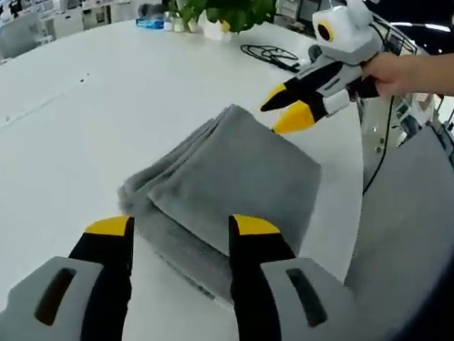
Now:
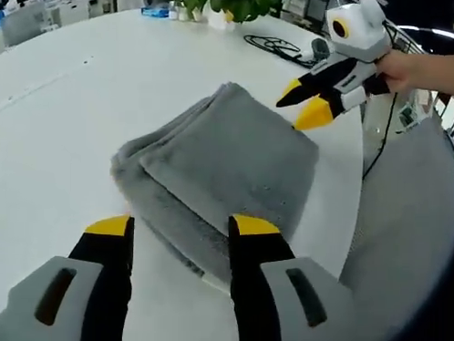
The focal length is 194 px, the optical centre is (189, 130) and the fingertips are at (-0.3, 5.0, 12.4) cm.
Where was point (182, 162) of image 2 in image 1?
[190, 192]
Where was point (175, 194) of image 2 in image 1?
[184, 226]
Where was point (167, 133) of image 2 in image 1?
[173, 162]
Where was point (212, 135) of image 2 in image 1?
[217, 161]
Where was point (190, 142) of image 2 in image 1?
[197, 170]
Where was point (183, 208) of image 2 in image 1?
[193, 239]
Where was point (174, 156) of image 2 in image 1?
[182, 187]
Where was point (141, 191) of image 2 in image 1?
[151, 225]
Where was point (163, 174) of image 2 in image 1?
[173, 208]
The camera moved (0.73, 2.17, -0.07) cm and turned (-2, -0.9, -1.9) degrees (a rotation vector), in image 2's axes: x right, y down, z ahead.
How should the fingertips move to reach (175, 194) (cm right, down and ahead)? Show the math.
Same point in image 1: (184, 226)
Lens distortion: too large to triangulate
Estimated depth ≈ 14.6 cm
Right of the camera ≈ -1.1 cm
Down from the camera ≈ 5.0 cm
From the fingertips = (right, down, depth) − fingertips = (-1.1, 5.0, 14.6) − (-0.3, 5.0, 12.4) = (-0.8, 0.0, 2.2) cm
Would the fingertips close on that exact spot? no
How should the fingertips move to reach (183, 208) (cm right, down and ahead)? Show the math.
Same point in image 1: (193, 239)
Lens distortion: too large to triangulate
Estimated depth ≈ 13.9 cm
Right of the camera ≈ -0.4 cm
Down from the camera ≈ 5.9 cm
From the fingertips = (right, down, depth) − fingertips = (-0.4, 5.9, 13.9) − (-0.3, 5.0, 12.4) = (-0.1, 0.9, 1.5) cm
Would the fingertips close on that exact spot? maybe
